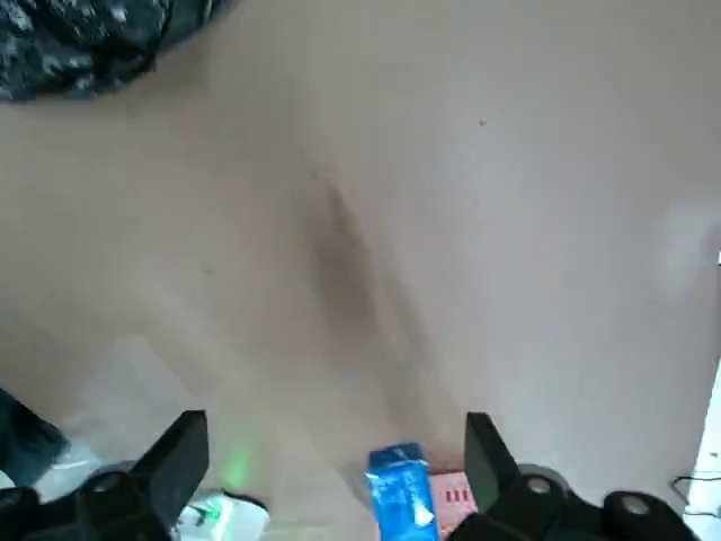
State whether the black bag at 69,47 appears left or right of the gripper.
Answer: left
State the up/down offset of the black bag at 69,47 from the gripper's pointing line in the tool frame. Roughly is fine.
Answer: 229 millimeters up
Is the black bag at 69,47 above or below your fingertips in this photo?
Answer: above
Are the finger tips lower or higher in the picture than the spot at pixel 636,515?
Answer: higher
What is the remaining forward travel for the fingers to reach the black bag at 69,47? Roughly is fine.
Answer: about 272 millimeters
